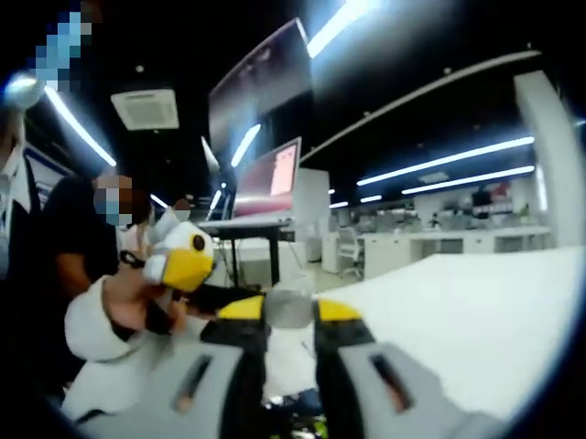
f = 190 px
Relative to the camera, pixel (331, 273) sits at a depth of 357.5 centimeters.
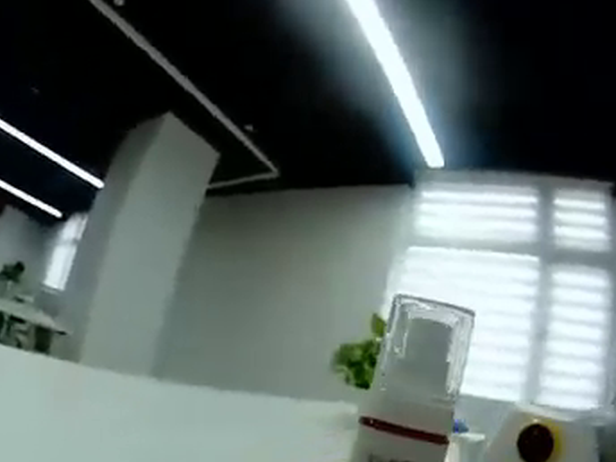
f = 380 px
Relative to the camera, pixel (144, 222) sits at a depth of 285.7 centimeters.
